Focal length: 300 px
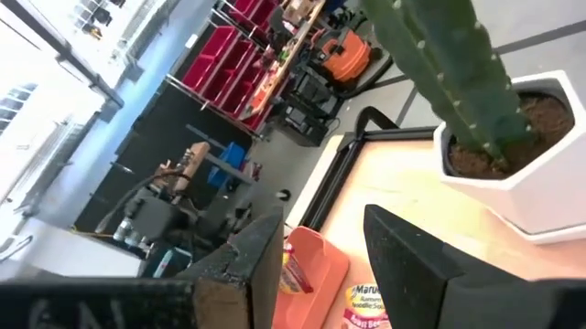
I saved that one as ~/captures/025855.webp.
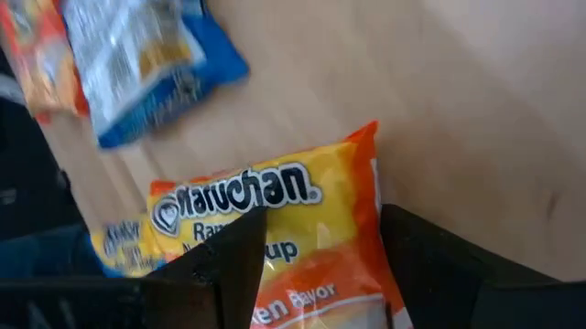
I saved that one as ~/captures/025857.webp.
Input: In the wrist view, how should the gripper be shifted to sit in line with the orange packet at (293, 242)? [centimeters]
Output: Left 1 cm / down 1 cm.
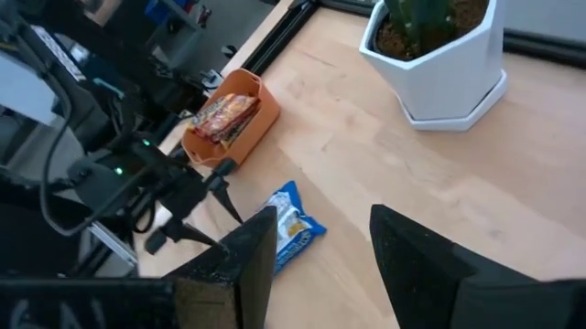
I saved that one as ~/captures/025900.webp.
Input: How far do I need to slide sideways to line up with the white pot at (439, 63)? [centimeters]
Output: Right 13 cm.
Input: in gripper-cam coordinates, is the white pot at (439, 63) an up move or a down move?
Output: Up.
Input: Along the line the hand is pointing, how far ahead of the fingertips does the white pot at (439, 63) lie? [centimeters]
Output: 20 cm.
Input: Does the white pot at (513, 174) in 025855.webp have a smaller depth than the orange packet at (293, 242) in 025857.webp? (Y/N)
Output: N.
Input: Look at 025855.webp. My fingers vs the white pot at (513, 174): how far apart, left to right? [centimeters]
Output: Right 19 cm.
